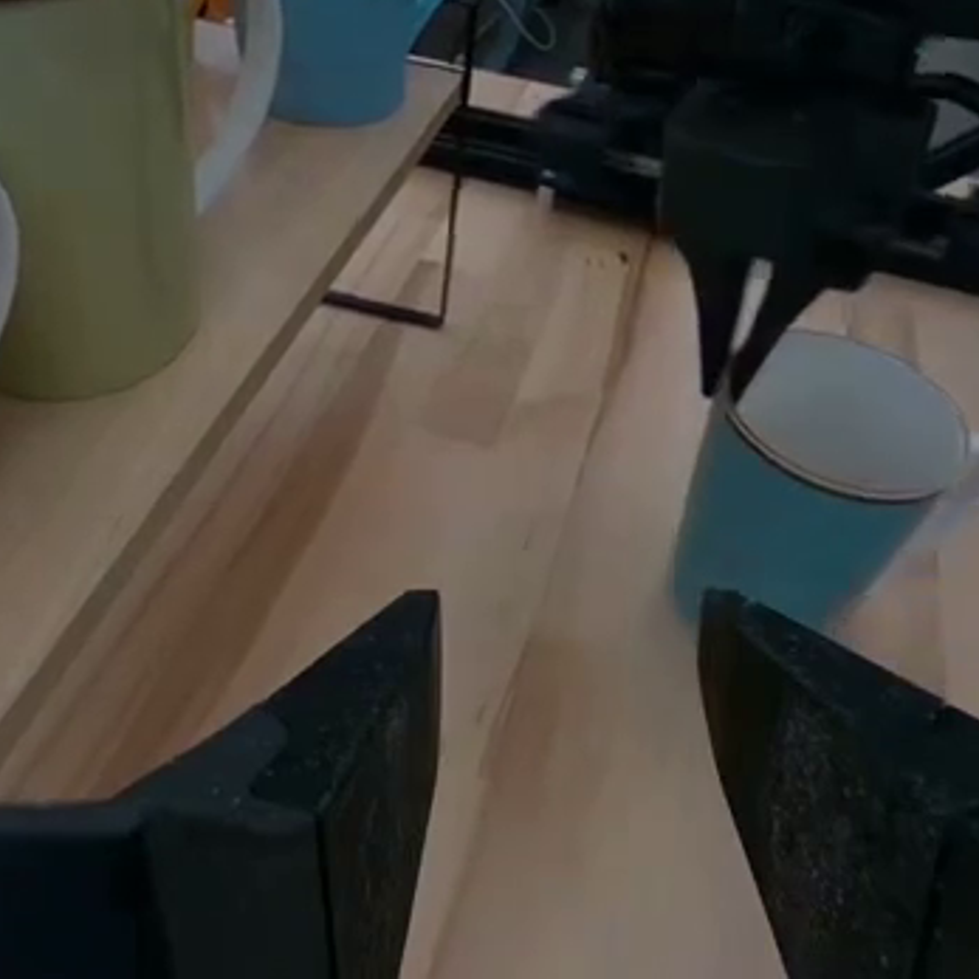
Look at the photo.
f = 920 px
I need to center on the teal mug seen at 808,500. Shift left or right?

Hmm, right.

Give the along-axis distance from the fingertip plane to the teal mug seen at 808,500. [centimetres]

Approximately 20.8 cm.

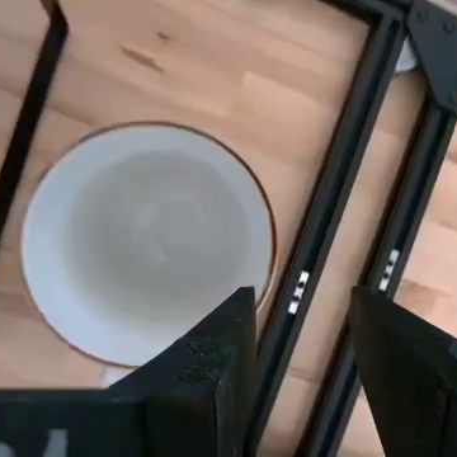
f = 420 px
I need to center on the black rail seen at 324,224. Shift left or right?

Hmm, right.

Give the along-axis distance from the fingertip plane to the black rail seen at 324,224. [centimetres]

Approximately 16.5 cm.

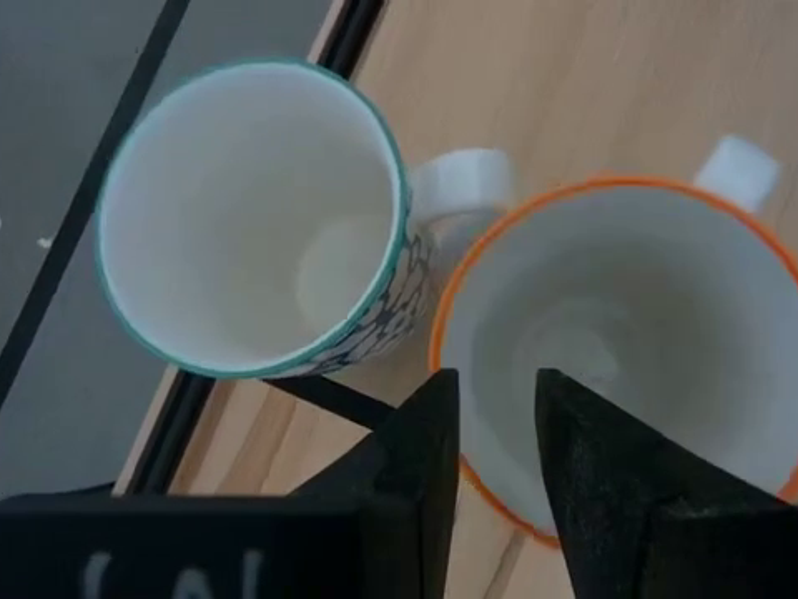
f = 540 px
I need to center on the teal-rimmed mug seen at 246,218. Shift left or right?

Hmm, left.

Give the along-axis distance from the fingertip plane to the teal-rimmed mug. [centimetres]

Approximately 5.7 cm.

